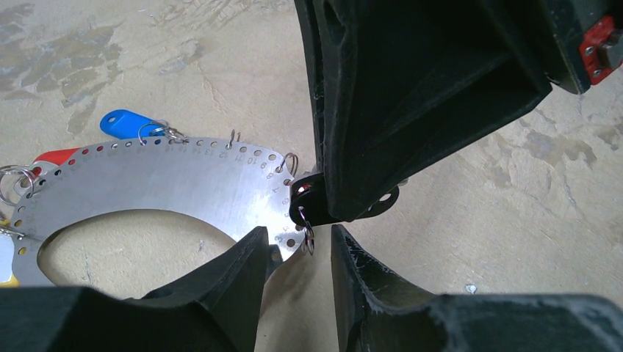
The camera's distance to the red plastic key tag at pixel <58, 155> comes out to 0.20 m.
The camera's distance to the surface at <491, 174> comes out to 0.21 m.
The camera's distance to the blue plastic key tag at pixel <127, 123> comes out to 0.21 m.
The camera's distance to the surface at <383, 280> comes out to 0.08 m.
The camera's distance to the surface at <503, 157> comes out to 0.21 m.
